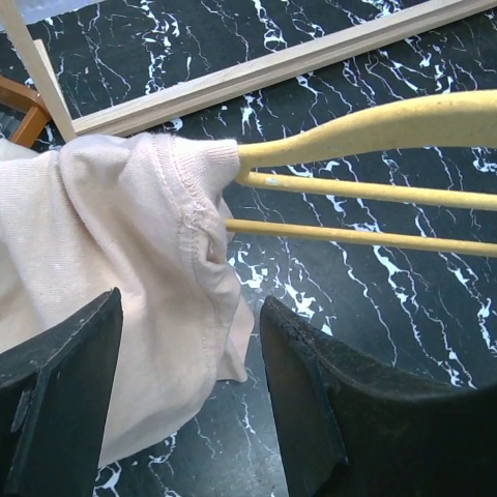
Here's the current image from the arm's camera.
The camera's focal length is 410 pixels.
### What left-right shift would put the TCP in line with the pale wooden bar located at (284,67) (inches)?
right 3.9 inches

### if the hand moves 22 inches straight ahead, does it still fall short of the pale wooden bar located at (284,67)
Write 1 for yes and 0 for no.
0

